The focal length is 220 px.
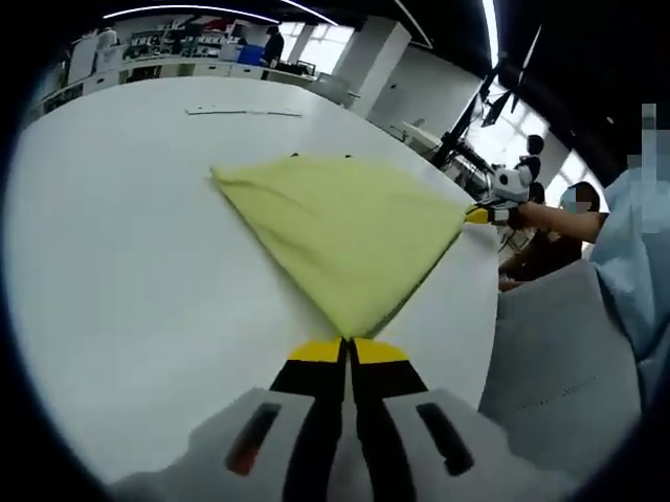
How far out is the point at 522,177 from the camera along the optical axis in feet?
1.078

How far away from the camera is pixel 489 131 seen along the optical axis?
10.981 feet

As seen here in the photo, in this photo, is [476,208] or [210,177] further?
[476,208]

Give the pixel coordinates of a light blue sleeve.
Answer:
(641, 261)

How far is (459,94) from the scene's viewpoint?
134.72 inches

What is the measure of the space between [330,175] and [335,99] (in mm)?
2742

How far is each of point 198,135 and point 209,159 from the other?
0.276 feet

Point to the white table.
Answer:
[126, 241]

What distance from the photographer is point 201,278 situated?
12.0cm

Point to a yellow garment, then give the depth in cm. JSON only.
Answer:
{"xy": [345, 230], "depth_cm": 20.8}

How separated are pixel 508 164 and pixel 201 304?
16.597ft

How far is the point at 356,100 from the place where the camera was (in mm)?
3560

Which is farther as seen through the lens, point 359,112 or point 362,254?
point 359,112

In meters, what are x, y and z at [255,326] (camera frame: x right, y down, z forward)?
(-0.054, 0.049, 0.118)

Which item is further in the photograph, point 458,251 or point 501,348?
point 458,251

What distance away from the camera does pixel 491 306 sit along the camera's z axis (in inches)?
9.83

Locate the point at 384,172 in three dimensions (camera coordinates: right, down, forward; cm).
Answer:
(7.2, -13.7, 39.2)

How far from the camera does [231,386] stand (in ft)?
0.285

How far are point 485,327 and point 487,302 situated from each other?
52mm

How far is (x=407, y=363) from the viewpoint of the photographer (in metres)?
0.084
